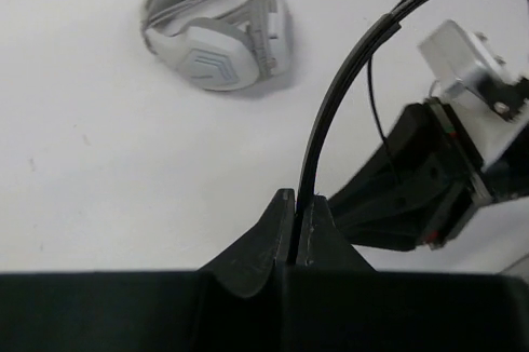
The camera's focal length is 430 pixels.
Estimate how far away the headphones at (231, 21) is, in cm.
54.6
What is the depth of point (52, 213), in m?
0.48
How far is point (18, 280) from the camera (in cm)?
3.4
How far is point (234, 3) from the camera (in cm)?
61.3
